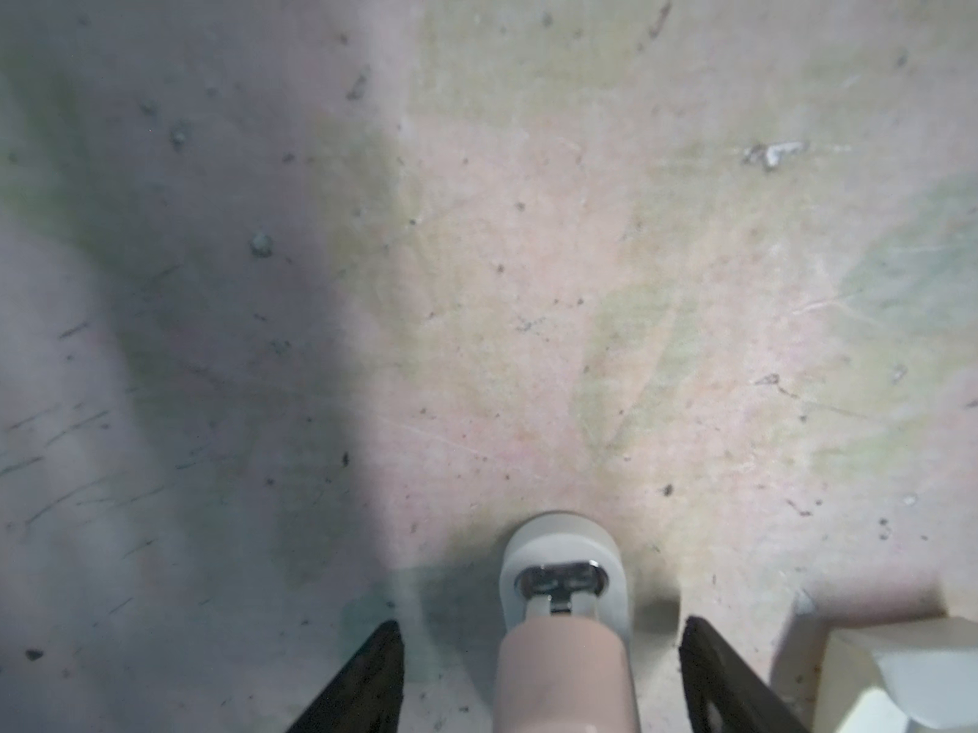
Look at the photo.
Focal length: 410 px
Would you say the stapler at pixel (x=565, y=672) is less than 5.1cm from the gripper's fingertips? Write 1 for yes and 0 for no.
1

